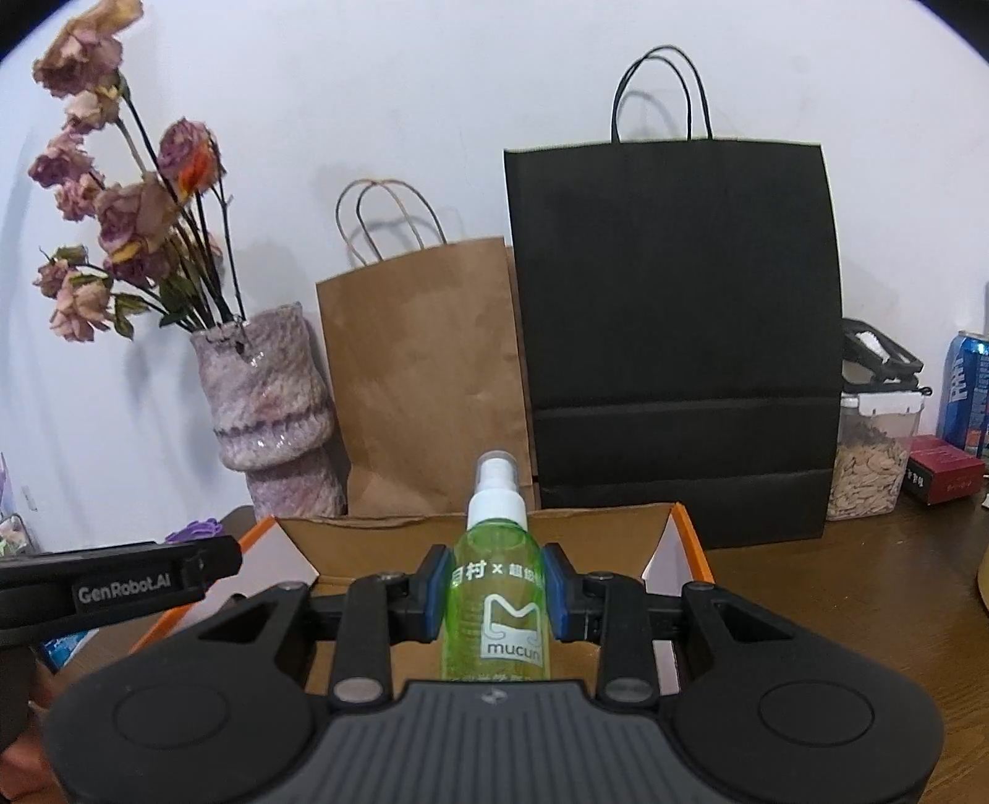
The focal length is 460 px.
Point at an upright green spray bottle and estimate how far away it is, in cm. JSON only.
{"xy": [498, 588], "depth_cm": 11.3}
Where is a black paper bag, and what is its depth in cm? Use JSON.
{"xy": [677, 346], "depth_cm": 30.6}
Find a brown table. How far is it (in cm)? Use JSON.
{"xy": [835, 594], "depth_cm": 25.9}
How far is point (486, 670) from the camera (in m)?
0.094
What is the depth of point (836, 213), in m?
0.320
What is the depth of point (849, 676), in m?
0.048
